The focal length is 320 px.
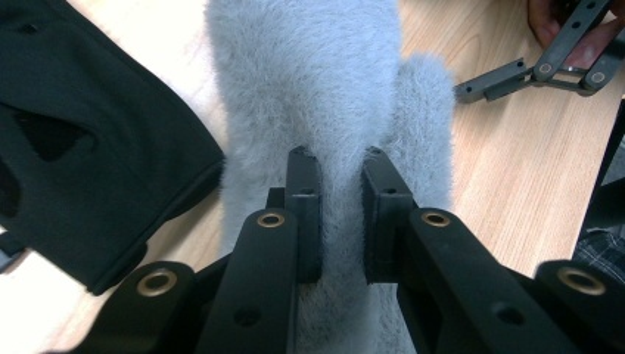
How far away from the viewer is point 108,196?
13.6 centimetres

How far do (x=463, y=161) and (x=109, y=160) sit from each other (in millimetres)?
193

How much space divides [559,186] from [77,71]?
28.5 centimetres

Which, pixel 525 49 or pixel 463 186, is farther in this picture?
pixel 525 49

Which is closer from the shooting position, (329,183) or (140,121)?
(329,183)

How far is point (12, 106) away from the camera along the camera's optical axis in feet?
0.444

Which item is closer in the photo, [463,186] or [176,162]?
[176,162]

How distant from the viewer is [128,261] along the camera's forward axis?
13.8 cm

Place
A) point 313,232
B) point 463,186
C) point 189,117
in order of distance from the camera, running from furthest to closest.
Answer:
1. point 463,186
2. point 189,117
3. point 313,232

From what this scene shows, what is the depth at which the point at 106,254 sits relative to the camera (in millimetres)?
132

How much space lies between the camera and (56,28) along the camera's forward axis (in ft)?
0.500

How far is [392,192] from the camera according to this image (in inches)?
3.35

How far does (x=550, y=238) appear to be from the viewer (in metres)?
0.199

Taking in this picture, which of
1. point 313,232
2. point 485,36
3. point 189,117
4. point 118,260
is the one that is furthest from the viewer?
point 485,36

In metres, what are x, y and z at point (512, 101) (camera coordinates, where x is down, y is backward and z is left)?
(-0.052, -0.216, -0.136)

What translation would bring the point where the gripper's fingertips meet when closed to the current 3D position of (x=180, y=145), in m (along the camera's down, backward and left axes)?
(-0.017, -0.035, 0.070)

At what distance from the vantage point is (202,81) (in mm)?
174

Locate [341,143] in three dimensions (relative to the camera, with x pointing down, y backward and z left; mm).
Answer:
(-11, -103, -9)

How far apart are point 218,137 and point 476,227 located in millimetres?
157

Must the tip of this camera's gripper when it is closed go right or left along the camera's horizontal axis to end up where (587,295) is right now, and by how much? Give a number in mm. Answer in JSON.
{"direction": "right", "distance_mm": 38}

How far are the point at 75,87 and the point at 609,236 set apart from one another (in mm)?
460

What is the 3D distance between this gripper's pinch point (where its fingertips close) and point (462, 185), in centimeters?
11.7

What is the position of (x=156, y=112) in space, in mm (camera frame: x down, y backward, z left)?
(-30, -148, 73)

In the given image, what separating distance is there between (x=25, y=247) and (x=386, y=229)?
0.156 meters

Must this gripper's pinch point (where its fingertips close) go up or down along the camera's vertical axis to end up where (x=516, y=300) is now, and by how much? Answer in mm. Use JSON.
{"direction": "down", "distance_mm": 18}

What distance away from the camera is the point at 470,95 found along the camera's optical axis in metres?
0.187

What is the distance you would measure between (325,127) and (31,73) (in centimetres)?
13.8
